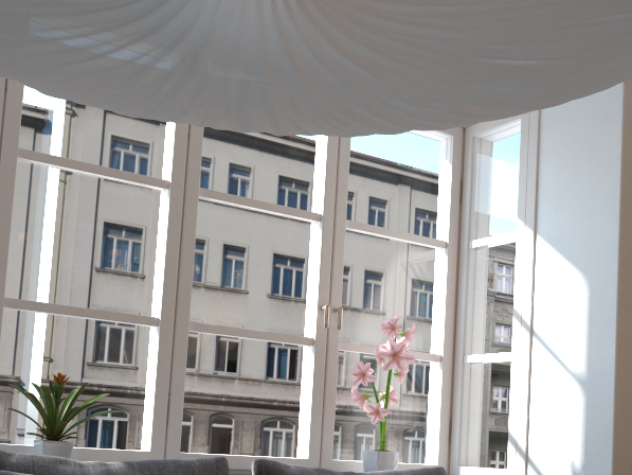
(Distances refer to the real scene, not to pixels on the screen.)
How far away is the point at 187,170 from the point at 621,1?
274cm

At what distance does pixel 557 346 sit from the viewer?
3.75 metres

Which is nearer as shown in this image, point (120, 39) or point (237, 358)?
point (120, 39)

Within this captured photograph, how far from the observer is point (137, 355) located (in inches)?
2074

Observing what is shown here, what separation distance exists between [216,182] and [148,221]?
443 cm

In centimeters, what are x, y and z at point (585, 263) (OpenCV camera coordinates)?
(107, 10, 370)

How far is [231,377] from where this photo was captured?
52.6 metres

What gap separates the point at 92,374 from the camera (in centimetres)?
5224

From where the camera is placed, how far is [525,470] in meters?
3.76

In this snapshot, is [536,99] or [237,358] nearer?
[536,99]

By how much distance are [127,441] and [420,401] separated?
54.3ft

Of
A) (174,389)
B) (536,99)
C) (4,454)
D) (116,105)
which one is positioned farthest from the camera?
(174,389)

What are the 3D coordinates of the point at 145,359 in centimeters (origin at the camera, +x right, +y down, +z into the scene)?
(-959, 688, 5263)

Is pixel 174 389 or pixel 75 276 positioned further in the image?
pixel 75 276

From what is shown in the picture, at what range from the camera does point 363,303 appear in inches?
2109

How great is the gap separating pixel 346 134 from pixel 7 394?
182 ft

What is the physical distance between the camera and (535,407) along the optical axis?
3.79m

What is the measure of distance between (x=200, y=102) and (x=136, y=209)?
5376 cm

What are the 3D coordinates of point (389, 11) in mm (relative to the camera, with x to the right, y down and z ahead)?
(88, -266, 1155)

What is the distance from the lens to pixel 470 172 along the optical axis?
174 inches

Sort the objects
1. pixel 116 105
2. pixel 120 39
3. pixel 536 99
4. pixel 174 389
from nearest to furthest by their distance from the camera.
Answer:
pixel 120 39, pixel 536 99, pixel 116 105, pixel 174 389

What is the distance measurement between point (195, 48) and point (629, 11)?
0.57 metres

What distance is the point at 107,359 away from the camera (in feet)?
172
